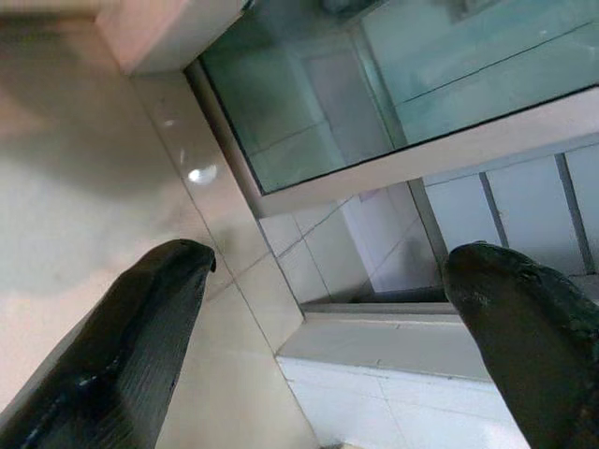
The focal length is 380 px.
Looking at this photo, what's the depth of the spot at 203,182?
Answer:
About 33.9 in.
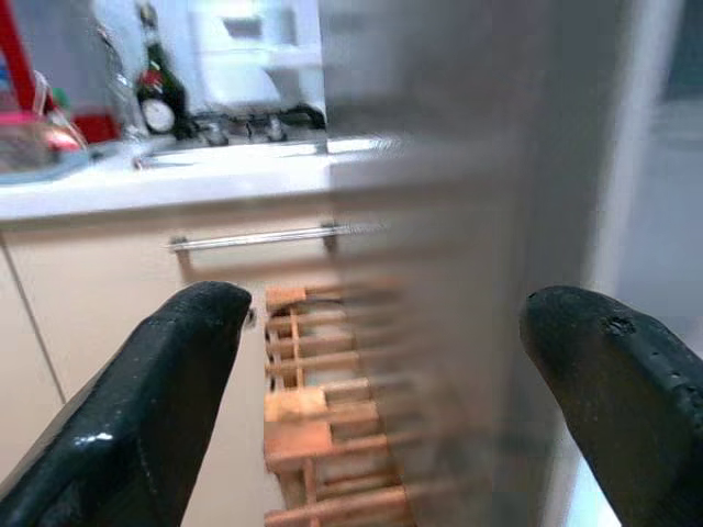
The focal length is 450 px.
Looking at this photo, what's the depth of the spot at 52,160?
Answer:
About 23.5 in.
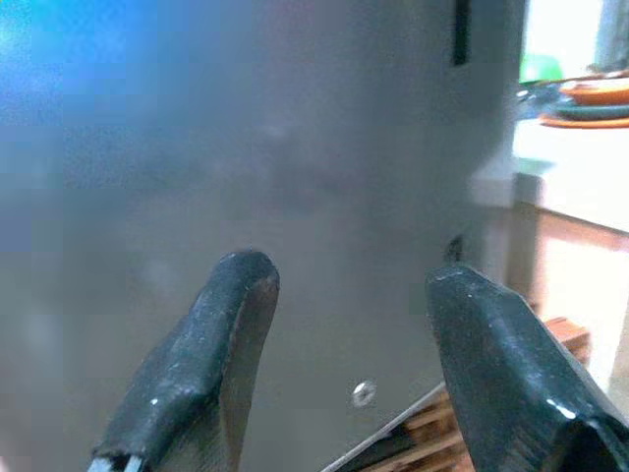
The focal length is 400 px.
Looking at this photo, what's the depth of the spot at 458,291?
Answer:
About 3.3 in.
